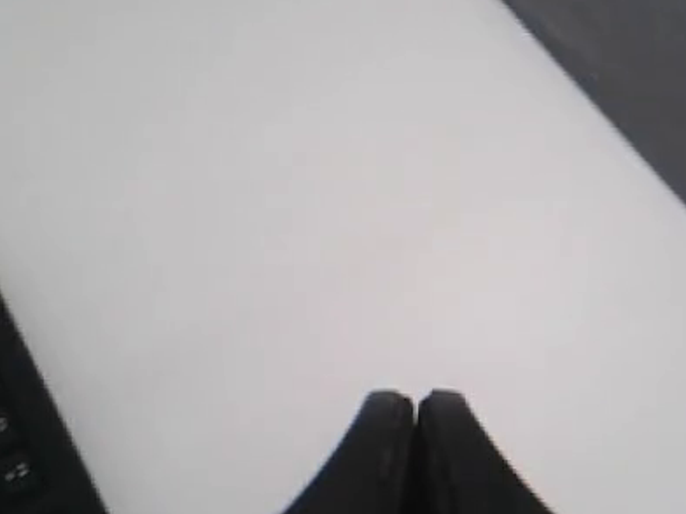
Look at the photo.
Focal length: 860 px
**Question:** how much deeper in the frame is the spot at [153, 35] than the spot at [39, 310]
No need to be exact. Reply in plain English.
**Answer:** About 72 mm further away.

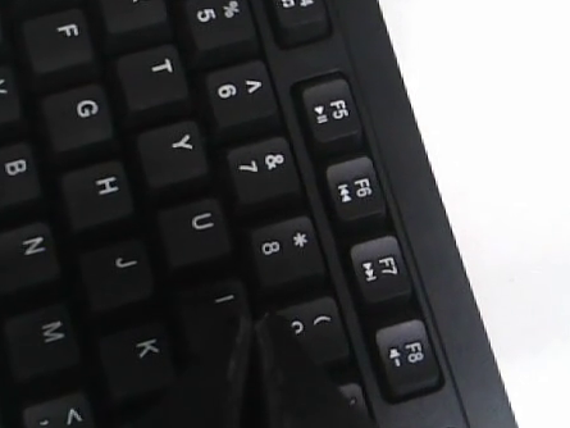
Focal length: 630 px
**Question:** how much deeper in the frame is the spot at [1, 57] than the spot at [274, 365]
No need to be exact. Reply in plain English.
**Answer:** About 52 mm further away.

